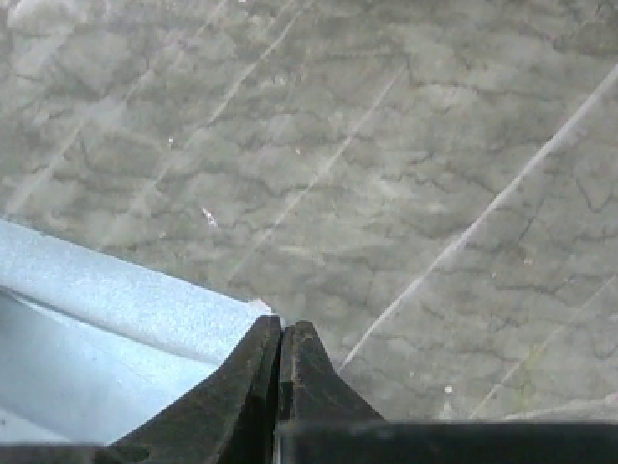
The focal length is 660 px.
What's the straight distance from the point at (360, 116) over to the point at (42, 422)? I need it in millimeters. Tell me briefly. Answer: It comes to 127 millimetres.
In this picture, how far from the camera is the point at (106, 163)? I need it in millimeters. Tell me briefly. Answer: Depth: 193 millimetres.
Range to the point at (344, 141)? I need it in millimeters. Tell me briefly. Answer: Approximately 181 millimetres.
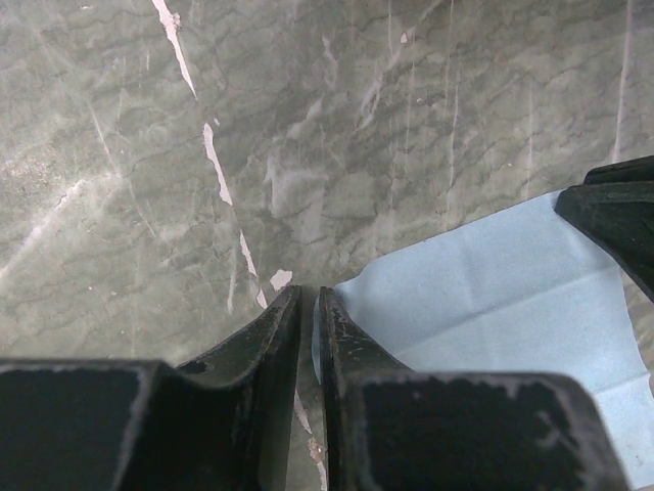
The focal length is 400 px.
What's the straight distance from the point at (296, 124) over to the point at (314, 295)? I need it in millimeters. Tell me briefly. Answer: It comes to 66 millimetres.
In this picture, how far from the camera is the point at (520, 226)? I need it in millimeters. Tell me briefly. Answer: Depth: 166 millimetres.
Range to the point at (296, 124)? I need it in millimeters. Tell me briefly. Answer: Approximately 152 millimetres.
